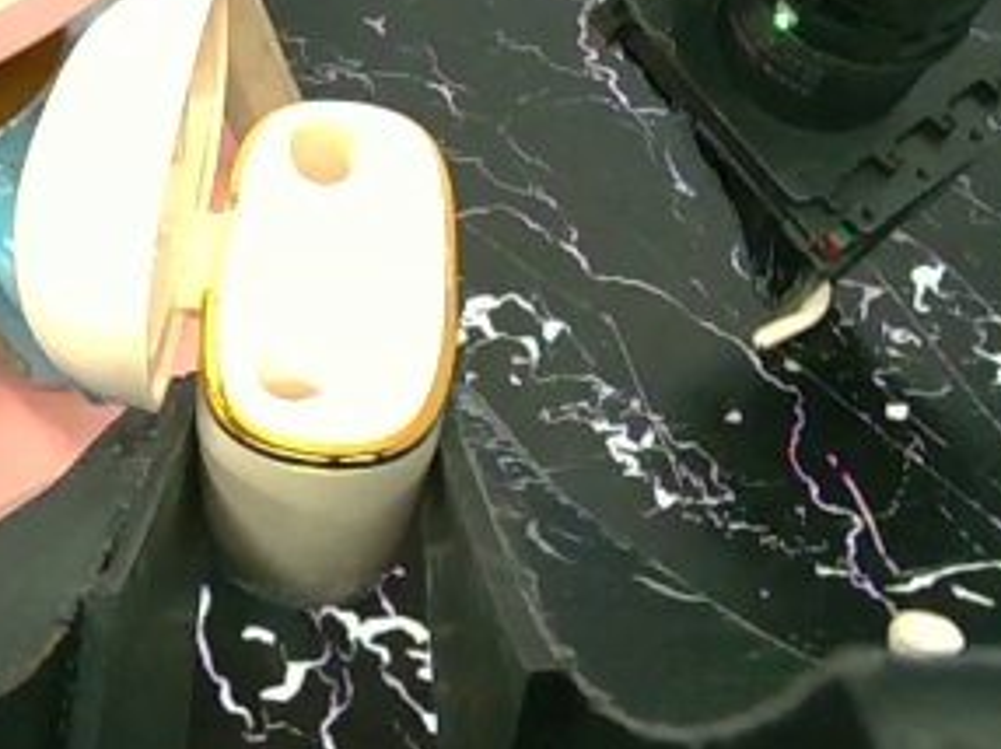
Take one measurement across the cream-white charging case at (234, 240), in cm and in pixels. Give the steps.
True size ≈ 5.0 cm
Edges: (73, 48), (426, 469)
Size in the image = √((426 − 73)² + (469 − 48)²) = 549 px
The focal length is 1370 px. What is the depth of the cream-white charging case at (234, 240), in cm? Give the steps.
Depth = focal length × true size ÷ size in the image = 1370 × 5.0 ÷ 549 = 12.5 cm
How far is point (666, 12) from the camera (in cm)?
37.5
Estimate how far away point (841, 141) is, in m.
0.36
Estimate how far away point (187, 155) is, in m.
0.13
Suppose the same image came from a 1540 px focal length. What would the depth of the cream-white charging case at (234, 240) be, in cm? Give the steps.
Depth = focal length × true size ÷ size in the image = 1540 × 5.0 ÷ 549 = 14.0 cm
